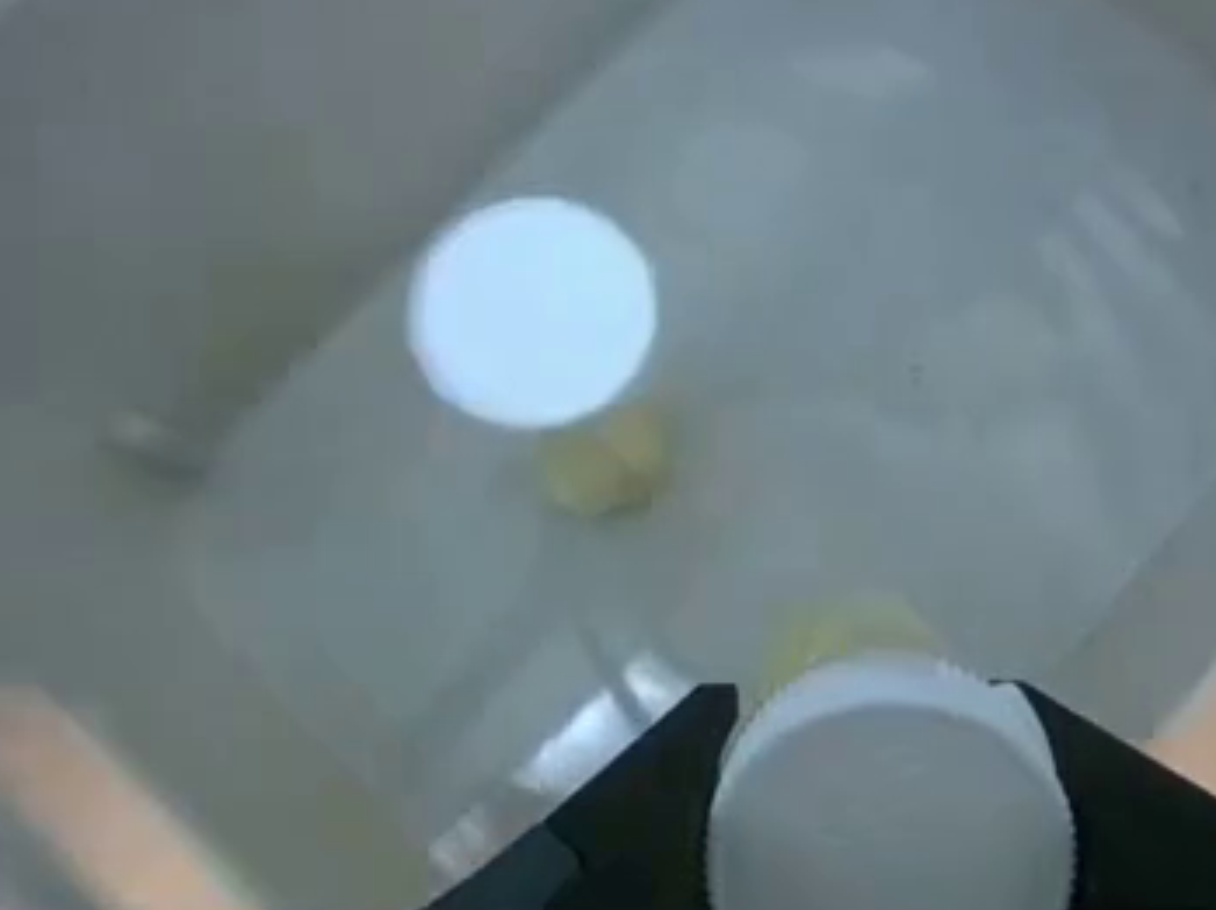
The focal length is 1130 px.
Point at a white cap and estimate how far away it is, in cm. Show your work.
Position in the image: (890, 814)
Edge pixels: (719, 795), (1067, 895)
Apparent size = √((1067 − 719)² + (895 − 795)²) = 362 px
Actual size ≈ 2.6 cm
Distance = focal length × actual size ÷ apparent size = 1130 × 2.6 ÷ 362 = 8.1 cm
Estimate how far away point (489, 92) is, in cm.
17.3
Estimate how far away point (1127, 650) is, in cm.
16.1
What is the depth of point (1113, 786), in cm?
8.1
